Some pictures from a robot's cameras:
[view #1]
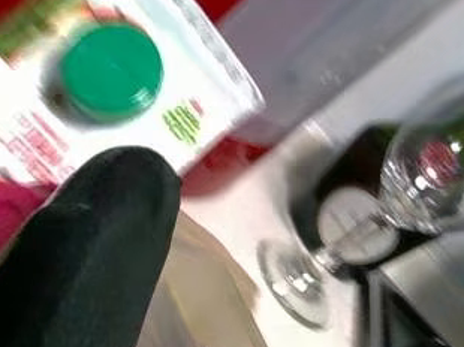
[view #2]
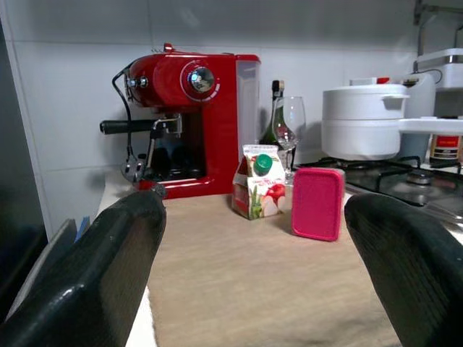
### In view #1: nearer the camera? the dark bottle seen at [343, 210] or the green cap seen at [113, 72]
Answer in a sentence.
Of the green cap seen at [113, 72] and the dark bottle seen at [343, 210], the one nearer the lens is the green cap.

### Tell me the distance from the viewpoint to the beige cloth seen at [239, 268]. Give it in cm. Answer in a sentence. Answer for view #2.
The z-distance from the camera to the beige cloth seen at [239, 268] is 32.8 cm.

